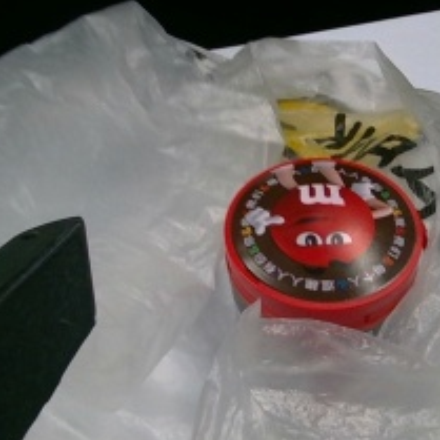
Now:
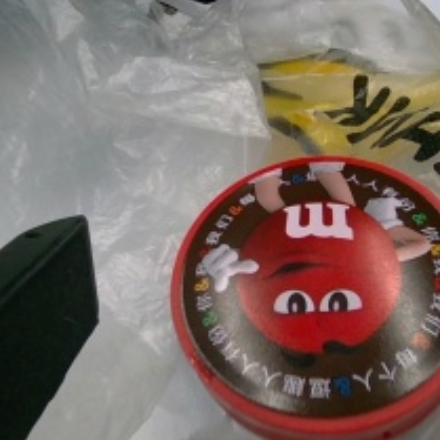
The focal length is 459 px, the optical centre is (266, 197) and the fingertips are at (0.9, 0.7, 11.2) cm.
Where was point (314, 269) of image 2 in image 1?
[321, 221]
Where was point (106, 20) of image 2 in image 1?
[160, 57]
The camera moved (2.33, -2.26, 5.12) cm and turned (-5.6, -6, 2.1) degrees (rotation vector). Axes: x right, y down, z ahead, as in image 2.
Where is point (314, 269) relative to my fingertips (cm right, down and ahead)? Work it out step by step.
Match in image 1: (321, 221)
Lens distortion: small
With the camera's turn undone = (321, 221) rotated by (5.6, 6, -2.1) degrees = (371, 173)
Shift in y = 173 - 269 = -96 px
Pixels from centre = 173 - 197 = -24 px
Depth = (focal length × move down - pixels from centre × move ahead) / shift = (459 × (-2.26) - (-24) × 5.12) / (-96) = (-1037.34 - (-122.88)) / (-96) = -914.46 / (-96) = 9.5 cm
Right of the camera = (x - centre x) × depth / focal length = (314 - 266) × 9.5 / 459 = 1.0 cm
Down from the camera = (y - centre y) × depth / focal length = (269 - 197) × 9.5 / 459 = 1.5 cm
Offset = (right, down, depth) - fingertips = (1.0, 1.5, 9.5) - (0.9, 0.7, 11.2) = (0.1, 0.8, -1.7) cm
Is that point where the fingertips would close? yes
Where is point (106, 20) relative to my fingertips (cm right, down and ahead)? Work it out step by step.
Match in image 1: (160, 57)
Lens distortion: small
With the camera's turn undone = (160, 57) rotated by (5.6, 6, -2.1) degrees = (201, 13)
Shift in x = 201 - 106 = 95 px
Pixels from centre = 201 - 266 = -65 px
Depth = (focal length × move right - pixels from centre × move ahead) / shift = (459 × 2.33 - (-65) × 5.12) / 95 = (1069.47 - (-332.8)) / 95 = 1402.27 / 95 = 14.8 cm
Right of the camera = (x - centre x) × depth / focal length = (106 - 266) × 14.8 / 459 = -5.2 cm
Down from the camera = (y - centre y) × depth / focal length = (20 - 197) × 14.8 / 459 = -5.7 cm
Offset = (right, down, depth) - fingertips = (-5.2, -5.7, 14.8) - (0.9, 0.7, 11.2) = (-6.1, -6.4, 3.6) cm
Is that point where the fingertips would close? no
